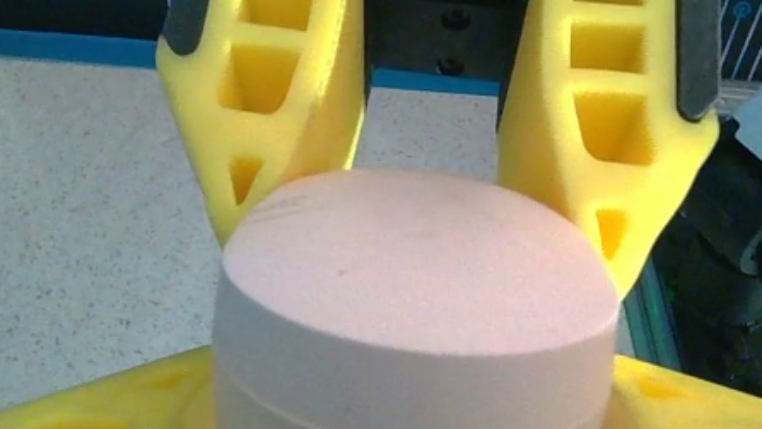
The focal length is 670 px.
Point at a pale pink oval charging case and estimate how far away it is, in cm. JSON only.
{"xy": [417, 322], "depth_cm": 5.5}
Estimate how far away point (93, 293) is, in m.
0.482
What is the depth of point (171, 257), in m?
0.511
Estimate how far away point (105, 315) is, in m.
0.467
